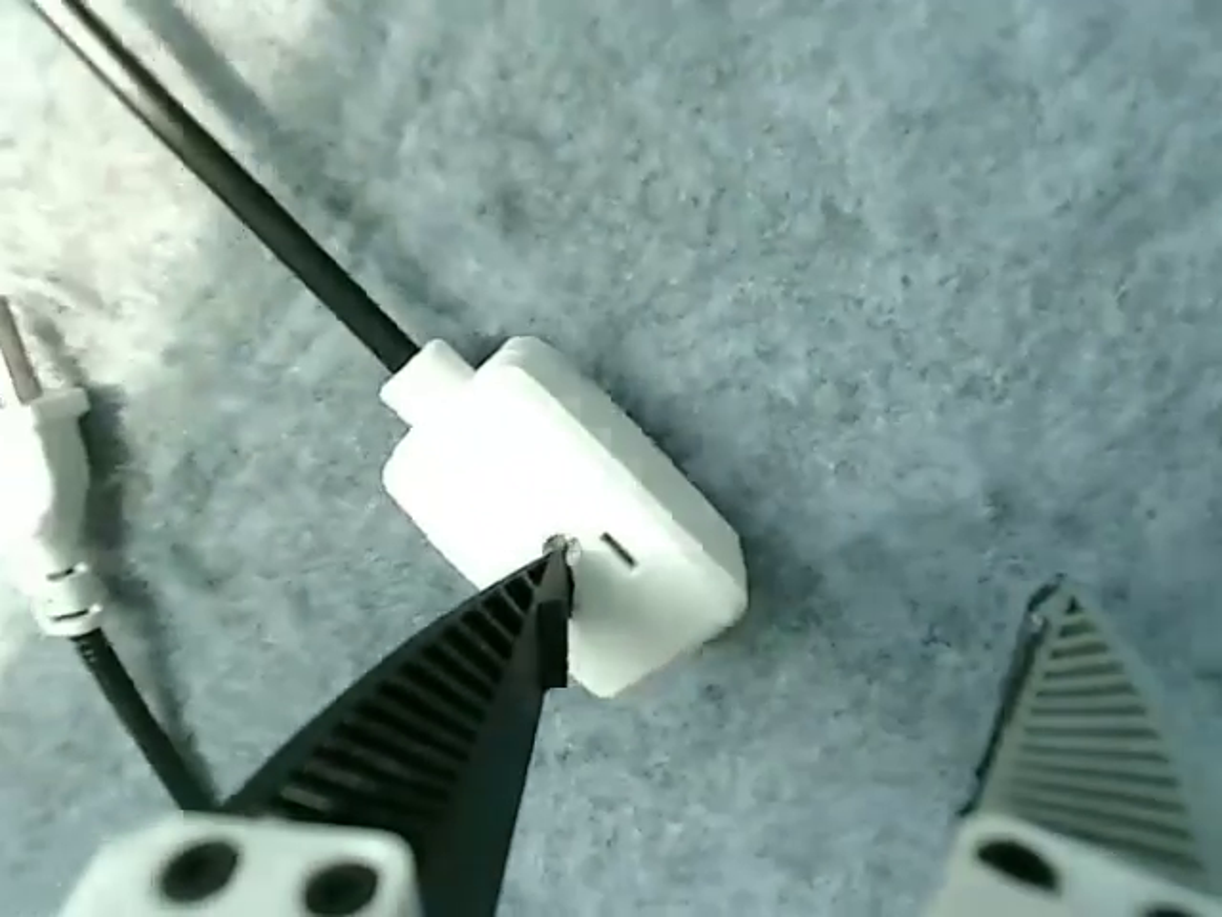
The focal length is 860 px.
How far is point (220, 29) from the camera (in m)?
0.104
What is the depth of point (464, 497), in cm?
11.7
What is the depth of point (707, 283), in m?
0.114
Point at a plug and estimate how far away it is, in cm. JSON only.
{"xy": [516, 459], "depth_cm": 11.4}
